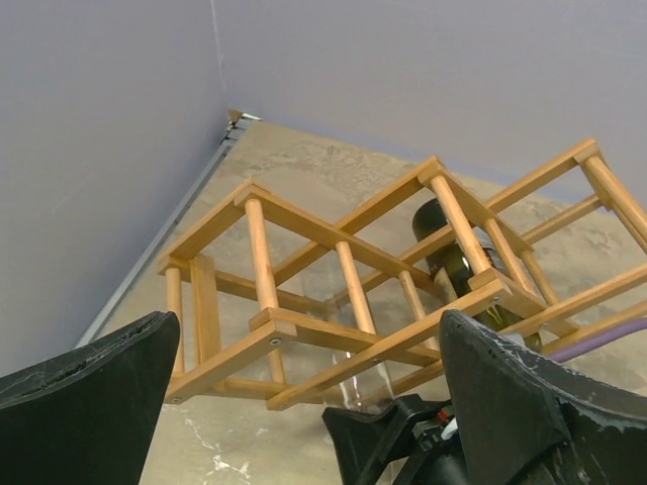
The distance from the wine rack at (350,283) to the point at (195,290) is 13.0 centimeters.
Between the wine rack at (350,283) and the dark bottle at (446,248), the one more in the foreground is the wine rack.
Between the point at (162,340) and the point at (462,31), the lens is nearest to the point at (162,340).
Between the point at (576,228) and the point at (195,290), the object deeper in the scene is the point at (576,228).
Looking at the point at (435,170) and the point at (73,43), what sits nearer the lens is the point at (435,170).
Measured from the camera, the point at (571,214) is 46.7 centimeters away.
